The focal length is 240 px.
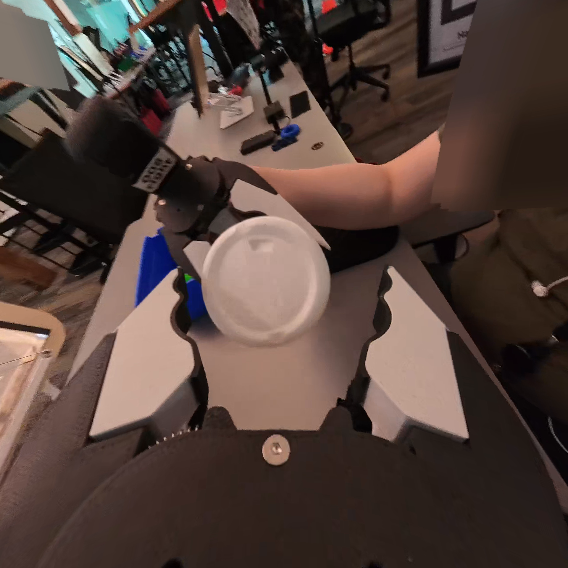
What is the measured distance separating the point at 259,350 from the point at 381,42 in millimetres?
3607

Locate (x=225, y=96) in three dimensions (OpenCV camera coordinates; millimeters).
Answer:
(-283, -904, 1149)

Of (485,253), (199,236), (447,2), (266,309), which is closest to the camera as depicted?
(266,309)

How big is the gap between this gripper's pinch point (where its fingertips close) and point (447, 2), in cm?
77.3

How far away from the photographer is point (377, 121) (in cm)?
183.9

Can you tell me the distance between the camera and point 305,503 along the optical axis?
4.3cm

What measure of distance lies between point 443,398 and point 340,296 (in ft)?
1.081

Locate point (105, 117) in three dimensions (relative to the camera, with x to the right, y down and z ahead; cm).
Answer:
(-10.6, -9.8, 14.1)

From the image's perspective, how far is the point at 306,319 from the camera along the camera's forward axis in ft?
0.415

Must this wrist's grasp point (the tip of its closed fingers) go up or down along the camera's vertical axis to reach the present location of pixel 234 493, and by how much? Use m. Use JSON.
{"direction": "down", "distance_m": 0.053}

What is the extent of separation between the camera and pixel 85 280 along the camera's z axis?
7.439 ft

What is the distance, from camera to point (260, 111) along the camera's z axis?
1034 mm

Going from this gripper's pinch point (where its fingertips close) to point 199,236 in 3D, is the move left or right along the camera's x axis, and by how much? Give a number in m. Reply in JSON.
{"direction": "left", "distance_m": 0.081}

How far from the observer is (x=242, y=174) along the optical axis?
21.0 cm

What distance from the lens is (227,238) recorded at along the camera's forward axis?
132 mm

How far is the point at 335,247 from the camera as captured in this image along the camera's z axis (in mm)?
419

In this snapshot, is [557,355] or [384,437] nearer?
[384,437]

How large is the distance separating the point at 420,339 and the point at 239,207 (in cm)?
17.5

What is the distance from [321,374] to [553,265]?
0.299m

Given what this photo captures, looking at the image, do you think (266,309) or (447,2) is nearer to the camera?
(266,309)

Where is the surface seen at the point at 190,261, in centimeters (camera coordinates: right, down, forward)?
(-8.5, -2.1, 21.7)

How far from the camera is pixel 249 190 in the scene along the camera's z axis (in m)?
0.207

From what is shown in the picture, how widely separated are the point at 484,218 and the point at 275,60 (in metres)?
1.338

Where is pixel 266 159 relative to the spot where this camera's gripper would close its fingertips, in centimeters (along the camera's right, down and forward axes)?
(-5.6, -39.0, 61.7)

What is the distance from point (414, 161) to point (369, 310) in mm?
216

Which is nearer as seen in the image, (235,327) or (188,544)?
(188,544)

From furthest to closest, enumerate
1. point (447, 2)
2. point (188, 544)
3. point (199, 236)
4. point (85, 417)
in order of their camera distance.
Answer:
1. point (447, 2)
2. point (199, 236)
3. point (85, 417)
4. point (188, 544)
